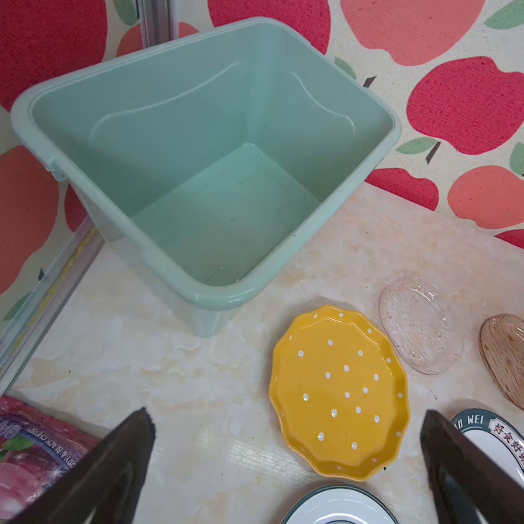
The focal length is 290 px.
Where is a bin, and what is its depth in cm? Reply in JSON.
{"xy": [163, 122], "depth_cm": 37.4}
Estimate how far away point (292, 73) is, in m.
0.444
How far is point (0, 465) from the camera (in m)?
0.254
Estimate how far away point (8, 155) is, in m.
0.293
